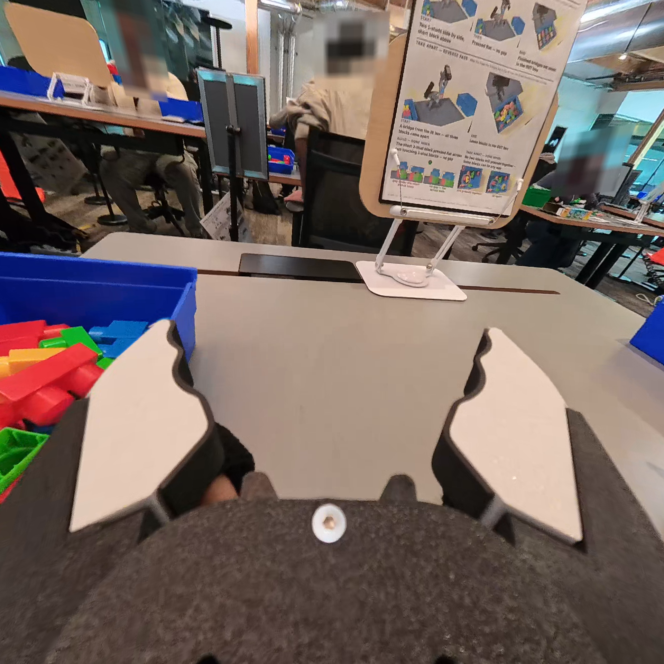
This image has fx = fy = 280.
**Along the viewing direction, how far away is the spot at (x=193, y=515)? Answer in a sentence.**
It's about 2.0 inches away.

**Depth to the spot at (x=67, y=28), please. Tell me briefly.**
Roughly 49.6 inches.

**What's the depth to the spot at (x=83, y=267)? Tell me briefly.**
Looks like 11.6 inches.

**Depth reading at the spot at (x=529, y=149)? Tell me briefly.**
Roughly 19.8 inches from the viewpoint.

**Find the real distance, not the image one, between the spot at (x=83, y=267) and the spot at (x=193, y=515). Tell me briefly.**
Around 14.0 inches.

**What margin of depth does the spot at (x=309, y=137) have over the spot at (x=246, y=460)? Tell me briefly.**
By about 28.1 inches.

**Let me know the depth of the spot at (x=241, y=367). Answer in a sentence.**
Its depth is about 13.5 inches.

